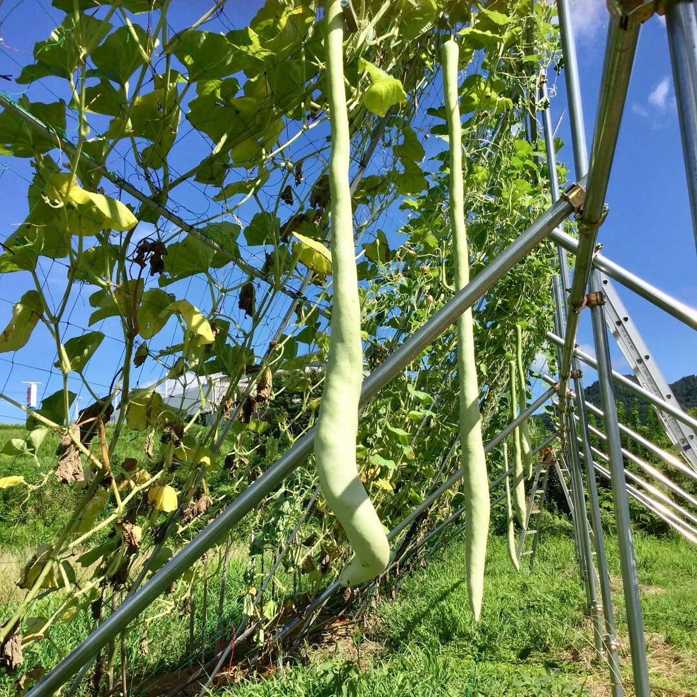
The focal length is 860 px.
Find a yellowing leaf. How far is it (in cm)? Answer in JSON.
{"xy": [89, 208], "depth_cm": 181.1}
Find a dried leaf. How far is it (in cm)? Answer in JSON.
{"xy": [69, 459], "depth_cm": 192.3}
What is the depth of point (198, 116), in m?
2.032
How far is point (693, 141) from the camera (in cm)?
108.9
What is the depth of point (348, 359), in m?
1.110
